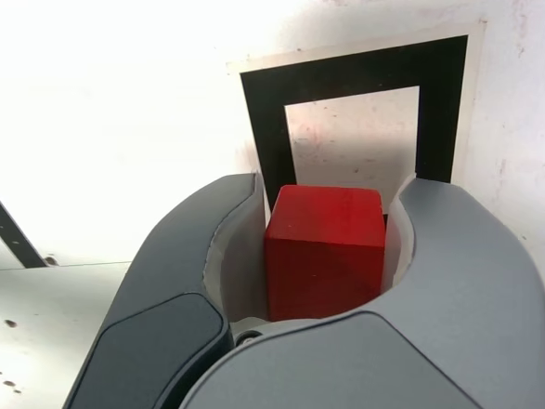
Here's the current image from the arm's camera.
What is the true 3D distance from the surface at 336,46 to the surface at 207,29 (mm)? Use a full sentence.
The actual distance between the surface at 336,46 and the surface at 207,29 is close to 56 millimetres.

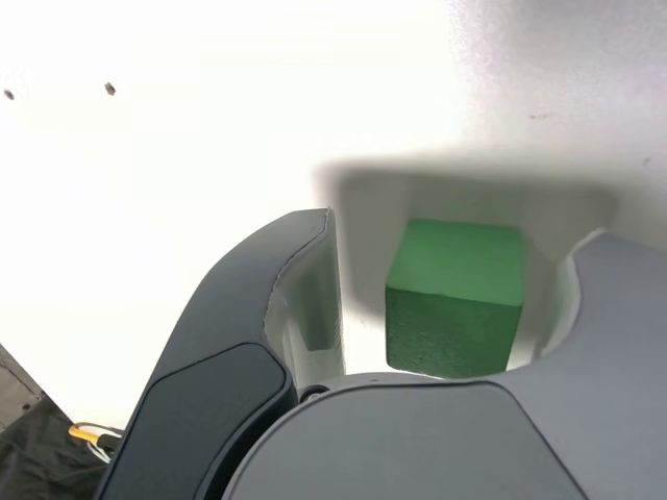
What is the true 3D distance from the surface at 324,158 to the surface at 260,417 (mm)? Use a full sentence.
The actual distance between the surface at 324,158 and the surface at 260,417 is close to 103 millimetres.

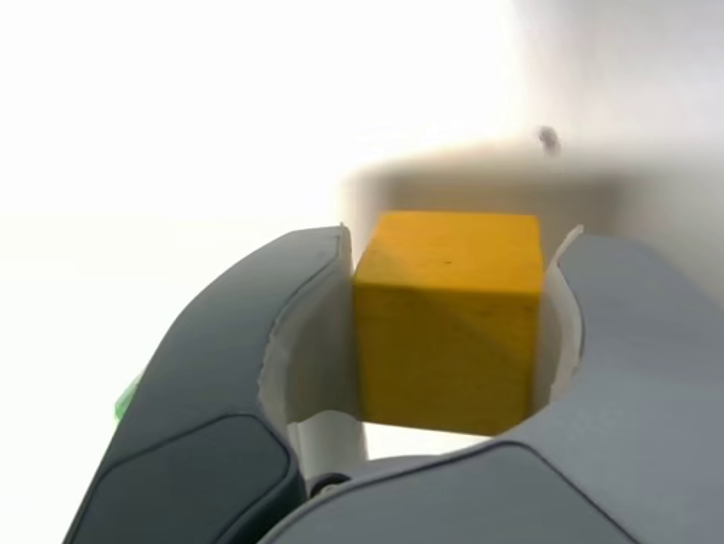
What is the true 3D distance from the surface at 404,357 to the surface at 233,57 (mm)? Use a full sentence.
The actual distance between the surface at 404,357 and the surface at 233,57 is close to 99 millimetres.

